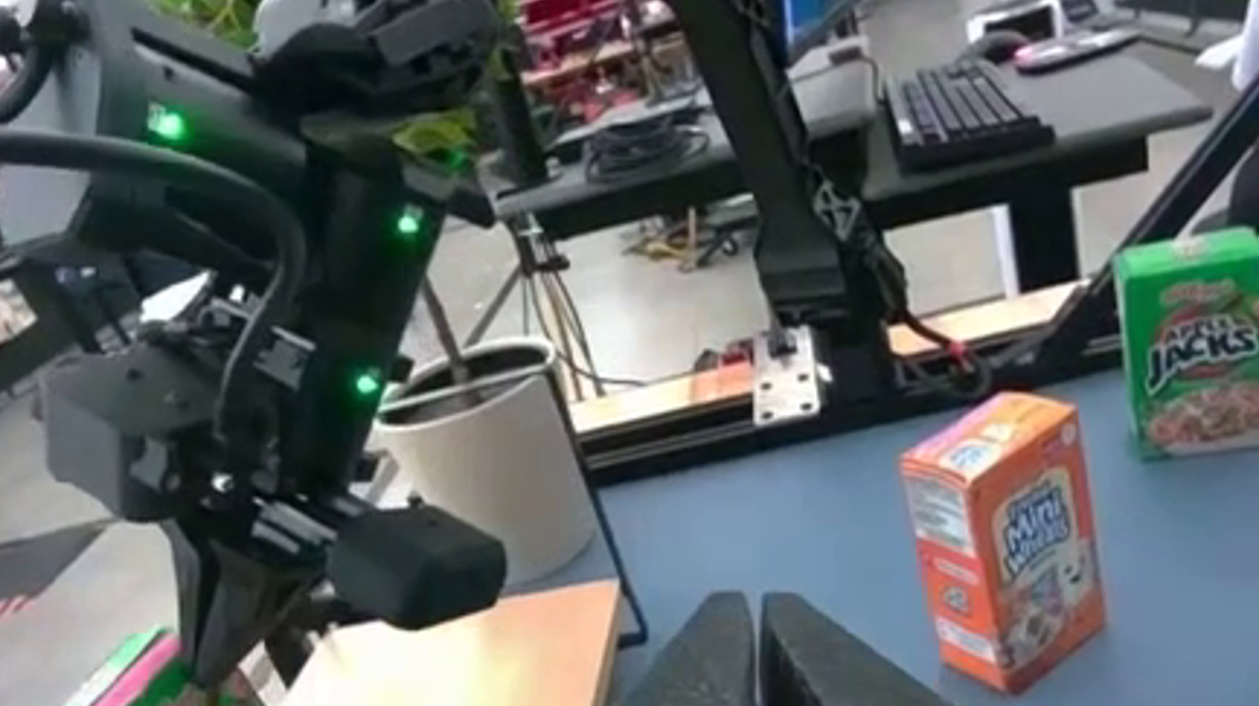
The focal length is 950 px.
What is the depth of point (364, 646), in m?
0.56
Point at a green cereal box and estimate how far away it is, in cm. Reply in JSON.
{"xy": [1193, 283], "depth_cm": 50.5}
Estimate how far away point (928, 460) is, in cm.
40.8
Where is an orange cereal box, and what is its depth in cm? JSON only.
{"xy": [998, 498], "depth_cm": 39.9}
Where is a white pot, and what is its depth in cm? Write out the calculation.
Location: (489, 460)
Edge pixels: (411, 486), (575, 444)
Apparent size = √((575 − 411)² + (486 − 444)²) = 169 px
Real size ≈ 11.0 cm
Depth = focal length × real size ÷ apparent size = 950 × 11.0 ÷ 169 = 61.8 cm
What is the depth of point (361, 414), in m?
0.34
